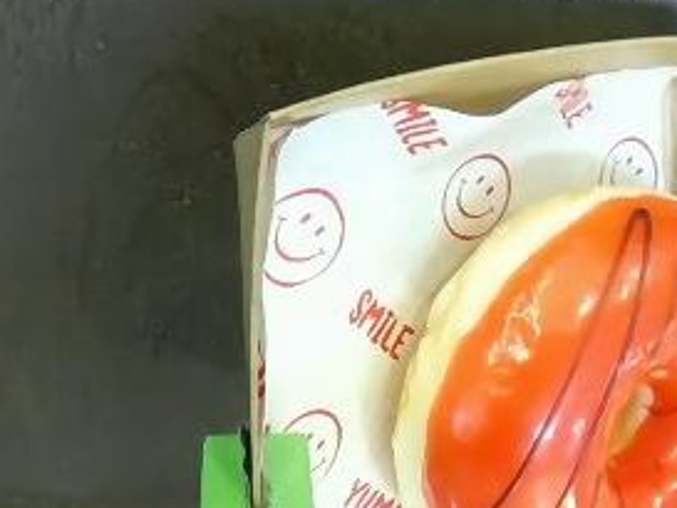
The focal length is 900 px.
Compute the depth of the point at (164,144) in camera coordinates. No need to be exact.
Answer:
About 21 centimeters.
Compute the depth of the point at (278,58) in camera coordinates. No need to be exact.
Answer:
About 20 centimeters.
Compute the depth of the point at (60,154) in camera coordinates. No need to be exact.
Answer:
About 21 centimeters.
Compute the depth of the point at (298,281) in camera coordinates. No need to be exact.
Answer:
About 15 centimeters.
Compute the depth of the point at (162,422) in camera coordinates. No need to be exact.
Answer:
About 24 centimeters.
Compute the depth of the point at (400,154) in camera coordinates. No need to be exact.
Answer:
About 15 centimeters.
